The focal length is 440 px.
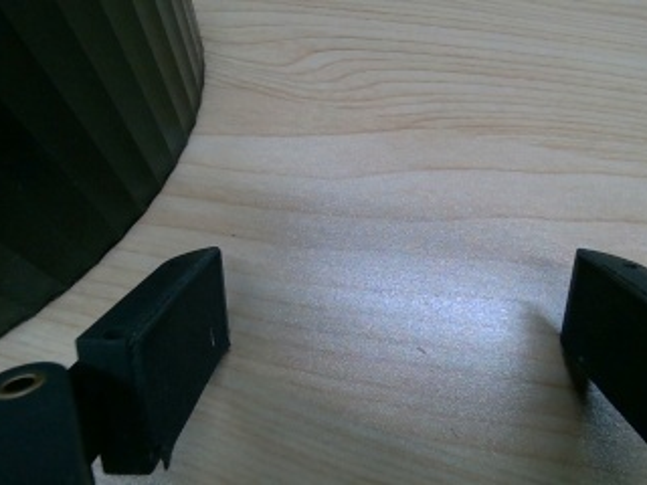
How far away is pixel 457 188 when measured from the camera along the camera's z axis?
121mm

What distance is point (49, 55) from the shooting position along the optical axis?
80 millimetres

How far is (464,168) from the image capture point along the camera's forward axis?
0.124 meters

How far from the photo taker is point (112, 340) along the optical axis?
0.199 feet

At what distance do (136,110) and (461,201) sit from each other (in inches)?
3.34

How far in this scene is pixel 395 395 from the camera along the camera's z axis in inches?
3.78

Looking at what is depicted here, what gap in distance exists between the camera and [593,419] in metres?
0.090

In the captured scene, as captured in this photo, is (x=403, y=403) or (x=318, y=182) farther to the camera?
(x=318, y=182)

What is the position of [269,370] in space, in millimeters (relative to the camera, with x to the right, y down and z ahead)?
(-12, 29, 101)

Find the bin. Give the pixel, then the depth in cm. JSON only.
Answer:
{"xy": [41, 152], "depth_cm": 8.6}

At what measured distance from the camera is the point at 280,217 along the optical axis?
120mm

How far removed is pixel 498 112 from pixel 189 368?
0.376 ft

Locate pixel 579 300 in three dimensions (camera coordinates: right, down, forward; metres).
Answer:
(0.048, 0.011, 0.079)

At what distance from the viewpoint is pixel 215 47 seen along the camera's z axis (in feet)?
0.507

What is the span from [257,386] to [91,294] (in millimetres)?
49

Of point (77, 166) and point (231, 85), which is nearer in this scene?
point (77, 166)

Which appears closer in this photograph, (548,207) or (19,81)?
(19,81)

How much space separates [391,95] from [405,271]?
0.062 m
